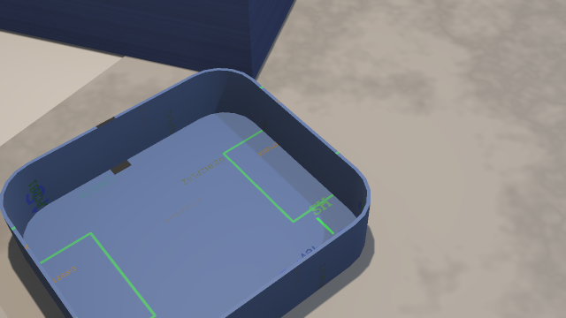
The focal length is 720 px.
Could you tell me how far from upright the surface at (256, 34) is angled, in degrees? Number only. 0
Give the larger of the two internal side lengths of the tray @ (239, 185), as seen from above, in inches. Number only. 5.6
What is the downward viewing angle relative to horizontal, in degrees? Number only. 50
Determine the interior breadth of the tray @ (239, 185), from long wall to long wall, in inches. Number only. 5.0
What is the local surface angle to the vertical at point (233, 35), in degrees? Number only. 0
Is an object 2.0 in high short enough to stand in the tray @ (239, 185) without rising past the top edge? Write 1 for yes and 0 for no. 0
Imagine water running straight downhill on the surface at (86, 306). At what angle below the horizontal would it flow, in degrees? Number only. 0
